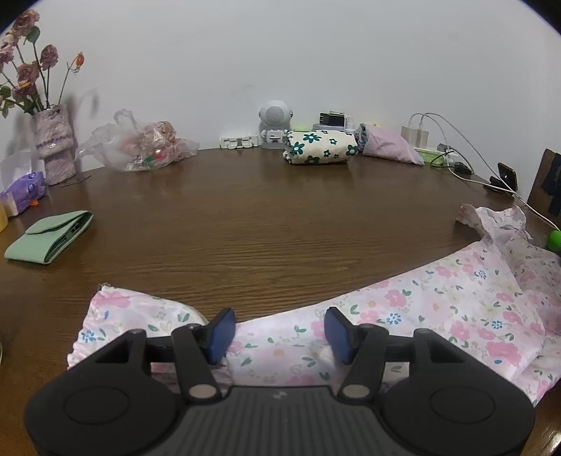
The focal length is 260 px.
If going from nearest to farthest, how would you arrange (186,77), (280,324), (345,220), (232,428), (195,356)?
(232,428) → (195,356) → (280,324) → (345,220) → (186,77)

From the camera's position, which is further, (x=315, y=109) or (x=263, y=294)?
(x=315, y=109)

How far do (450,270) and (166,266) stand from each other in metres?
0.266

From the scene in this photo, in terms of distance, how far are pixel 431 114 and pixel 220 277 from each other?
33.56 inches

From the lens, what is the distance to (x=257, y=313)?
0.178m

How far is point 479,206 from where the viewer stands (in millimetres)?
368

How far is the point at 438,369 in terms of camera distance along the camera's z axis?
0.204ft

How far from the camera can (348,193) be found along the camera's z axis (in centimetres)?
37.2

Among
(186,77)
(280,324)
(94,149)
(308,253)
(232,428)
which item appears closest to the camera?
(232,428)

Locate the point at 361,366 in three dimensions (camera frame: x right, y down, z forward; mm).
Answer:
(23, 34, 70)

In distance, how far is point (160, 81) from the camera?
0.551m

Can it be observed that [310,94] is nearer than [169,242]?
No

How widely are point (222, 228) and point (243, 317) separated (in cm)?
13.2

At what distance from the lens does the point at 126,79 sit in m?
0.523

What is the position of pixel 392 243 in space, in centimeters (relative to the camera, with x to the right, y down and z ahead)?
(11.5, -0.8, 25.5)

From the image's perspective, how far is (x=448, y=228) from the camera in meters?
0.290

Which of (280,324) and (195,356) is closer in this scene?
(195,356)

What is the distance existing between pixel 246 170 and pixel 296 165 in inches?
3.96

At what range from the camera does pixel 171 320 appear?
0.141 metres

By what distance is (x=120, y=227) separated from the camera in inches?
11.23

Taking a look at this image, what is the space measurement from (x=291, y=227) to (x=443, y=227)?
201 millimetres

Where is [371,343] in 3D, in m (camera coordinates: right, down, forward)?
(0.031, 0.033, 0.085)

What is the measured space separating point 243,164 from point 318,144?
6.16 inches
